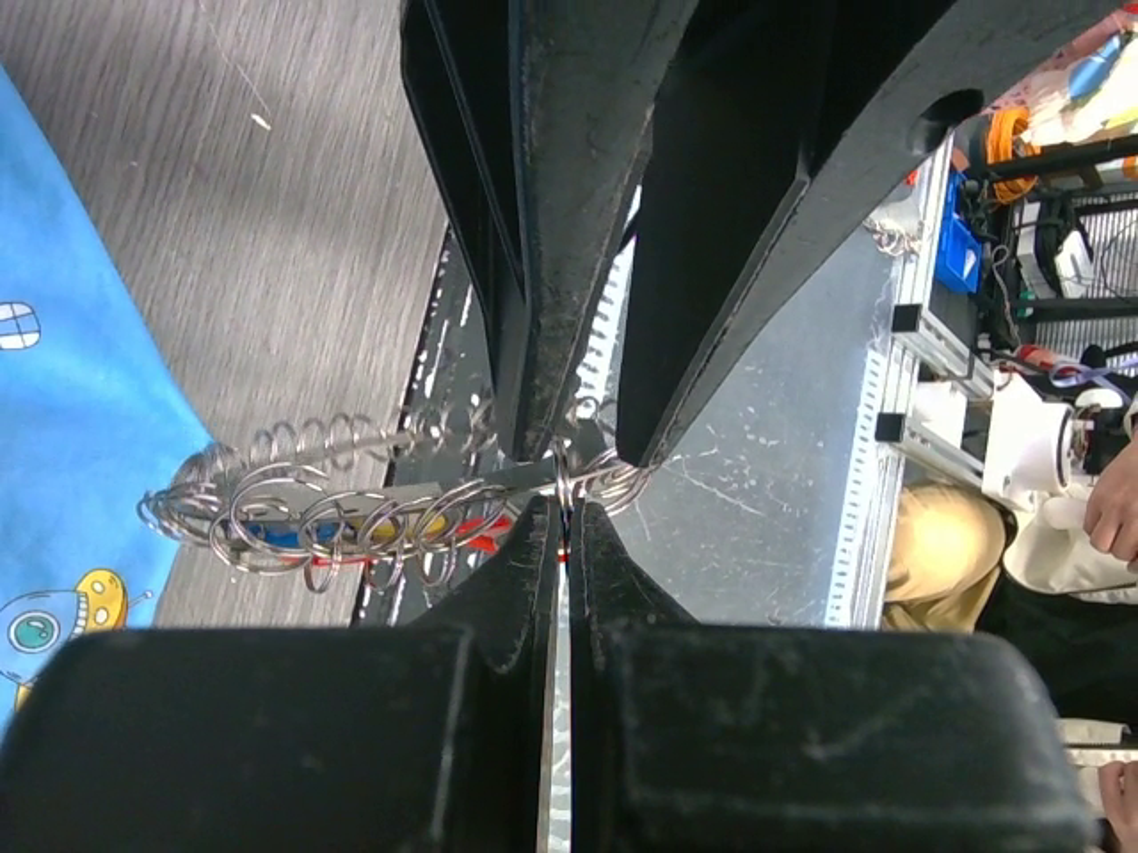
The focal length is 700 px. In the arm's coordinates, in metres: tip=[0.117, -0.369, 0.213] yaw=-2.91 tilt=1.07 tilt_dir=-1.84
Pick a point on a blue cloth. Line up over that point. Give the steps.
Blue cloth: pixel (100, 427)
Where the gripper would land: (257, 466)
Error right in the image ≈ -0.059 m
Error up in the image ≈ 0.016 m
Image right, in the arm's axes = (cos(yaw), sin(yaw)) = (cos(-2.91), sin(-2.91)) = (-0.973, -0.230)
Image up, in the arm's axes = (-sin(yaw), cos(yaw)) = (0.230, -0.973)
Move = error right × image right + error up × image up = -0.059 × (-0.973, -0.230) + 0.016 × (0.230, -0.973) = (0.061, -0.002) m
New position = tip + move = (0.117, -0.369) + (0.061, -0.002) = (0.178, -0.371) m
Length of the move = √(0.061² + (-0.002)²) = 0.061 m
Already lined up (within 0.02 m)? 0.061 ≥ 0.02, so no
